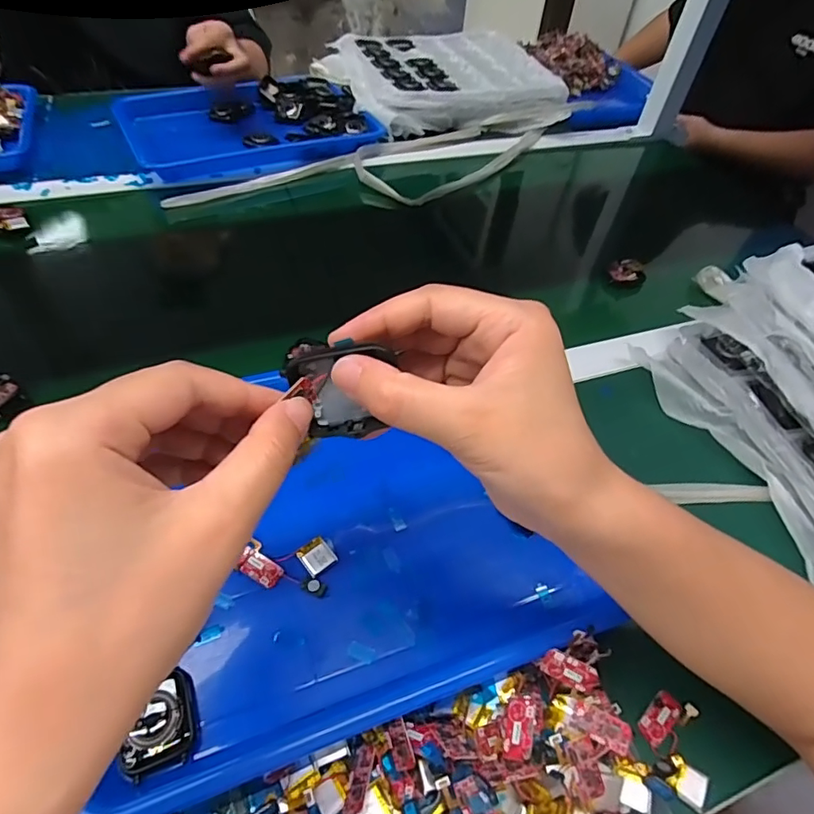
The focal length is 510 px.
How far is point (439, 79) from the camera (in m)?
0.785
